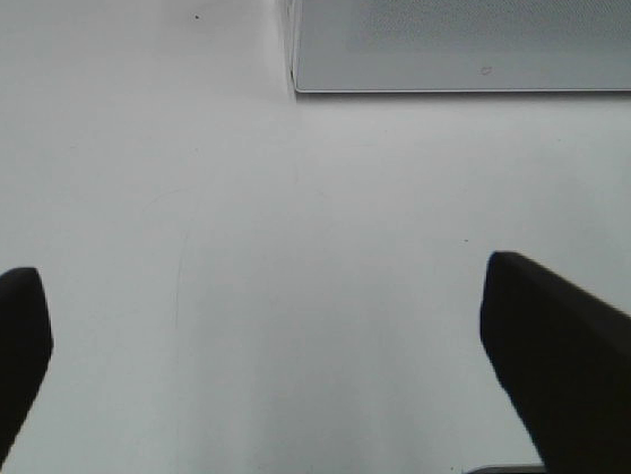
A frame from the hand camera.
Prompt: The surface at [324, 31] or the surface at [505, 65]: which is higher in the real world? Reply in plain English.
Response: Of the surface at [324, 31] and the surface at [505, 65], the surface at [324, 31] is higher.

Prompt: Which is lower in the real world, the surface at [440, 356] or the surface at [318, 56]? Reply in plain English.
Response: Of the surface at [440, 356] and the surface at [318, 56], the surface at [440, 356] is lower.

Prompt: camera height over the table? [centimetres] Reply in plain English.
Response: The lens's height over the table is 35.6 centimeters.

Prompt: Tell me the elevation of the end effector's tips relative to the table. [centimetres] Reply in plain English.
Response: The fingertips are 24.5 centimeters off the table.

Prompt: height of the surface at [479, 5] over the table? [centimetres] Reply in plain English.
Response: Relative to the table, the height of the surface at [479, 5] is 10.3 centimeters.

